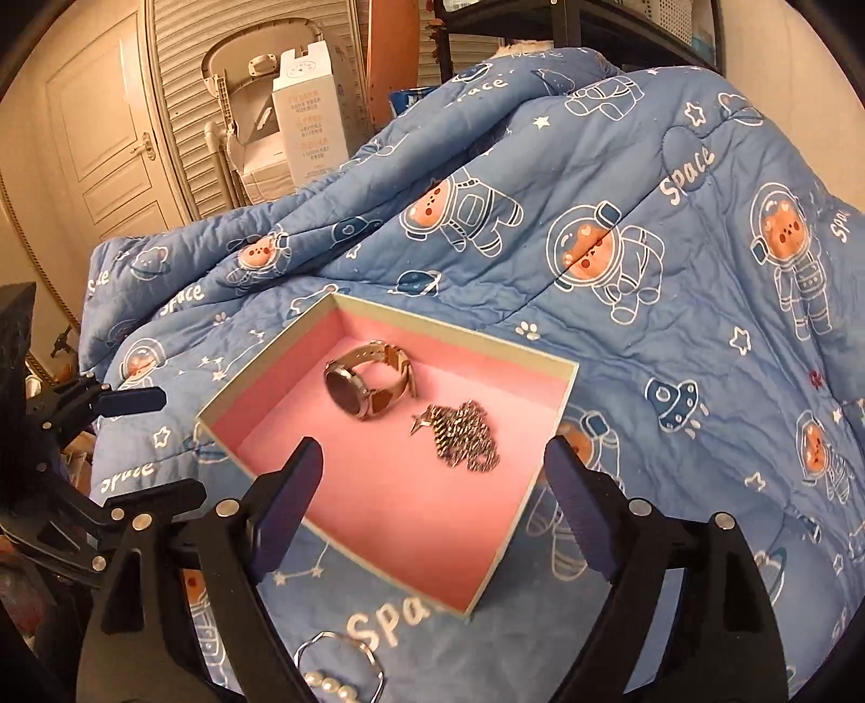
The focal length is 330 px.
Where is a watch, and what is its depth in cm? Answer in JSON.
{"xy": [350, 391], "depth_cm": 21.3}
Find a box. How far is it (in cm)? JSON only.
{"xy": [427, 525], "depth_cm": 17.1}
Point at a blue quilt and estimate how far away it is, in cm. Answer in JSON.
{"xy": [638, 228], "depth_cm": 21.3}
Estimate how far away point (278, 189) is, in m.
1.007
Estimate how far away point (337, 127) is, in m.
0.467
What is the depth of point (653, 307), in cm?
22.5
